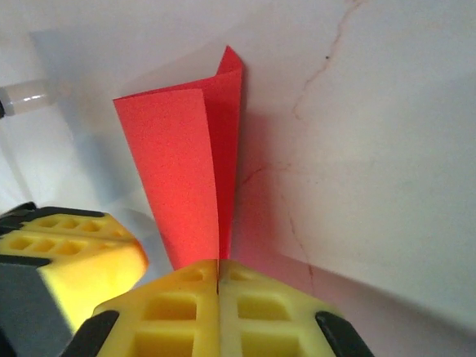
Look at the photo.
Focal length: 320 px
According to the wrist camera, the red paper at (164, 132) sits relative to the claw's center line at 1.1 inches up.
Projected onto the approach axis, the distance from the fingertips to the red paper comes to 1.8 inches.
Horizontally, the red paper is offset from the gripper to the left.
